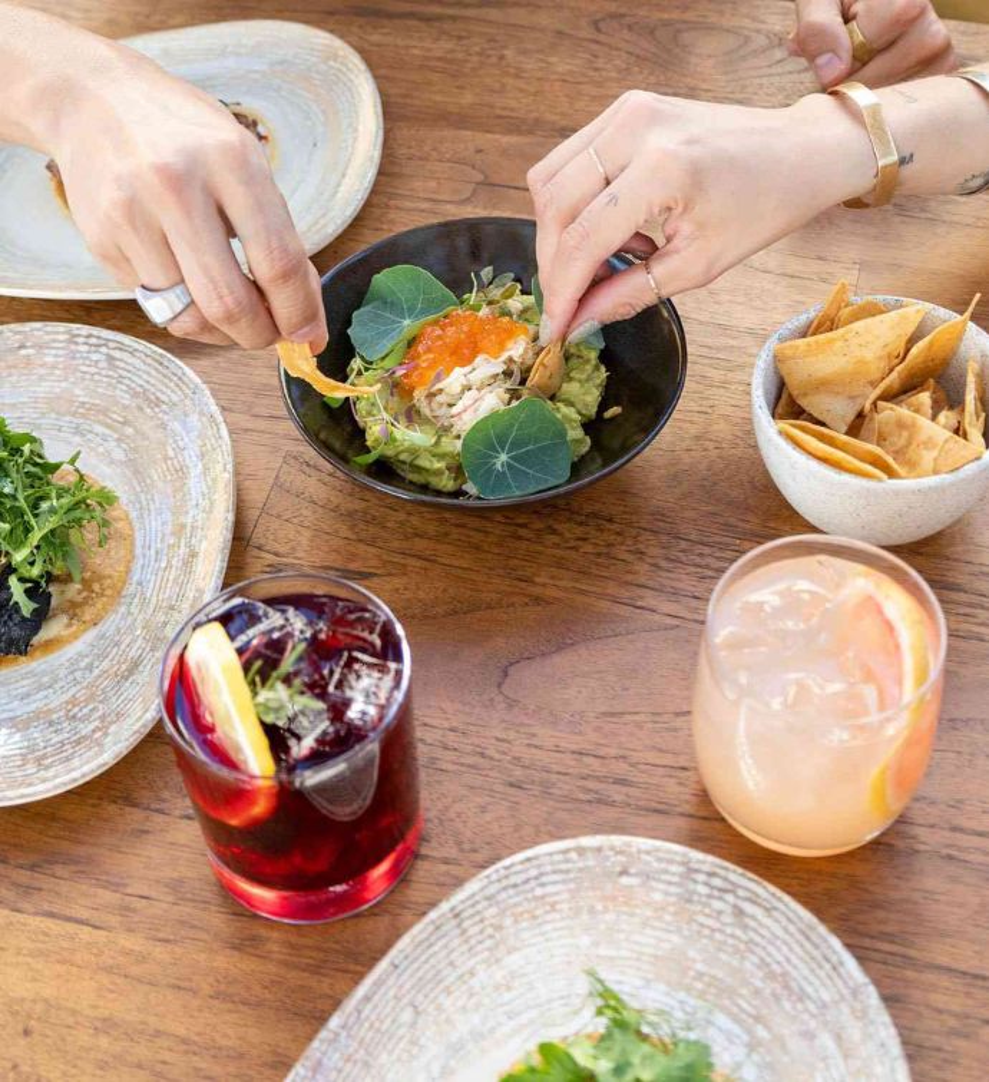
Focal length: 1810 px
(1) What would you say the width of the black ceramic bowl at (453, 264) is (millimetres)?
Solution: Roughly 185 millimetres.
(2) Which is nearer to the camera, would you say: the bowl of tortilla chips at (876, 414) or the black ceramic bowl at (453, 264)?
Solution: Looks like the bowl of tortilla chips.
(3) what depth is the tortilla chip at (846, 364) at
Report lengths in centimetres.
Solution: Close to 74.9 centimetres.
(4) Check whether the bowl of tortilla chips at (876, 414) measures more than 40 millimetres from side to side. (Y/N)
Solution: Y
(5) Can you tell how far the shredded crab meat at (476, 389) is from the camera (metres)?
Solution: Looks like 0.823 metres.
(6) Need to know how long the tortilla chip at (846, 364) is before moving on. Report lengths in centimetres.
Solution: That's around 6.5 centimetres.
